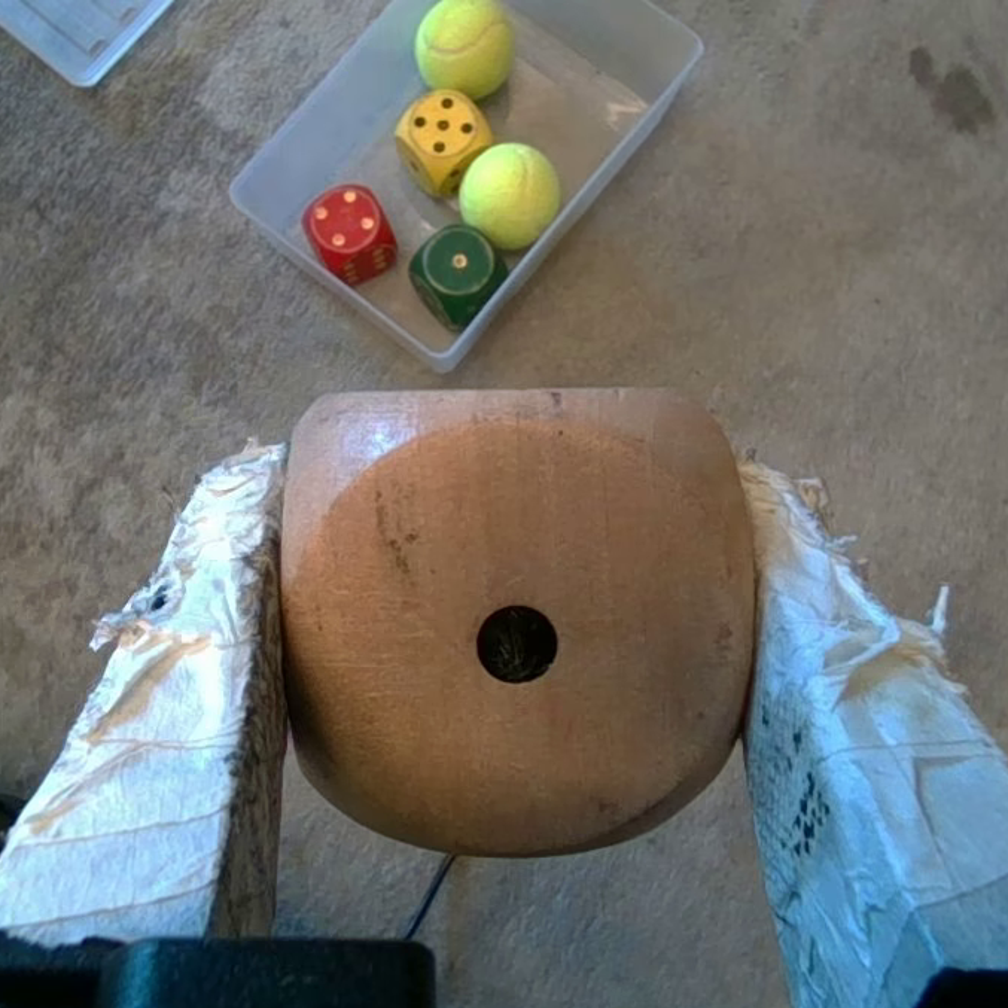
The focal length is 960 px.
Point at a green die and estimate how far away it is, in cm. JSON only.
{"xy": [456, 270], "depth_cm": 59.8}
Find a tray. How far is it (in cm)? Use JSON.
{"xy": [608, 54], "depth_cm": 63.5}
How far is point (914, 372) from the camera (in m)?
0.63
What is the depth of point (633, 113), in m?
0.65
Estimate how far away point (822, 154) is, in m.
0.65
